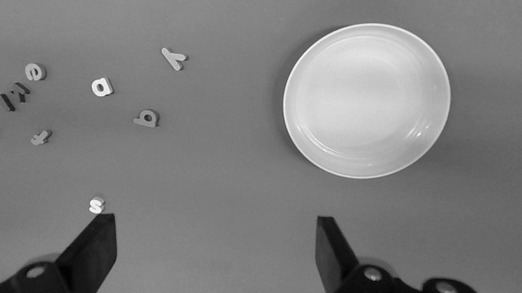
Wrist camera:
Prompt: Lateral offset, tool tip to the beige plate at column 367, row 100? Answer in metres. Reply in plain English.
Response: Approximately 0.174 meters right.

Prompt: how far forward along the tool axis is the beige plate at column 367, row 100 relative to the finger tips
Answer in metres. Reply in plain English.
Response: Around 0.273 meters forward.

